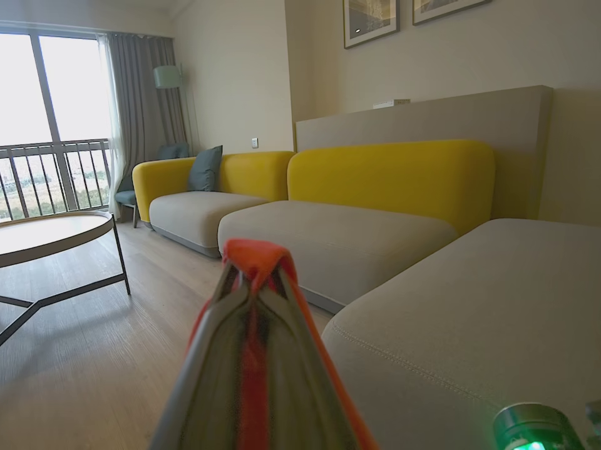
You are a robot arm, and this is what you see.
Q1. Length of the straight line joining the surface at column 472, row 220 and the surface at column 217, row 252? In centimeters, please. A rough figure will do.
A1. ~137cm

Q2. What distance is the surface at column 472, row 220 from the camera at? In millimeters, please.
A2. ~1368mm

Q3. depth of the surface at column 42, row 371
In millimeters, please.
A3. ~1002mm

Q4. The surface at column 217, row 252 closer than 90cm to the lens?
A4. Nope

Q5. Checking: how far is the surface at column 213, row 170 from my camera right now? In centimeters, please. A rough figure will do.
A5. ~260cm

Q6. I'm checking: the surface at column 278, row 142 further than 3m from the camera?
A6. Nope

